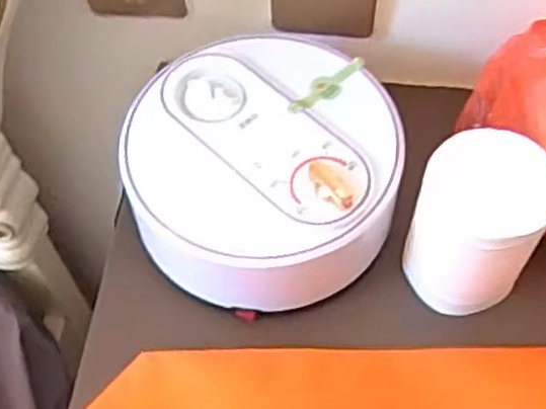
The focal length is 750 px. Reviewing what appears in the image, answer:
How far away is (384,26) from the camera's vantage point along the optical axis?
0.617 meters

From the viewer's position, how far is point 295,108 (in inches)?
21.29

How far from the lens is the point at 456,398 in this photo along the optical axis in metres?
0.508

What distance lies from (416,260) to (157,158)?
0.647 feet

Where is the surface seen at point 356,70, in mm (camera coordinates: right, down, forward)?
(63, -101, 562)

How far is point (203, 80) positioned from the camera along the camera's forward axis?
55.2cm

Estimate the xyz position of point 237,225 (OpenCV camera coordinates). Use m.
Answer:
(-0.024, 0.014, 0.499)

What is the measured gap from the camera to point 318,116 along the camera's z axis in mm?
537

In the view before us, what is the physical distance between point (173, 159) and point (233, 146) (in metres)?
0.042

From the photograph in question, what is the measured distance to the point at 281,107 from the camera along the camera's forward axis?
54.1cm

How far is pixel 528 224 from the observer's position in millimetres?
479

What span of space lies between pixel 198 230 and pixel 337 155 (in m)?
0.110

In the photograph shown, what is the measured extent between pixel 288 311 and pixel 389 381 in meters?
0.090

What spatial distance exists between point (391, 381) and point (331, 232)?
11.6 cm

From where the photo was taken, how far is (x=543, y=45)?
55.6cm

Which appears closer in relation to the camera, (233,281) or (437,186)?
(437,186)

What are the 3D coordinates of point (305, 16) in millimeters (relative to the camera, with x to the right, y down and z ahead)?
(26, -153, 608)

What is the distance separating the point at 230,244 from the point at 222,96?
116mm

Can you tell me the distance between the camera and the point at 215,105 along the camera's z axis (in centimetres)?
54.1

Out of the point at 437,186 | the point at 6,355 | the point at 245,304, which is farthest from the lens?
the point at 6,355

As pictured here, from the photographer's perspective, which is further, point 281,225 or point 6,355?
point 6,355

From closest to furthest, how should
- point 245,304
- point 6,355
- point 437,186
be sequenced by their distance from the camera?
point 437,186 → point 245,304 → point 6,355
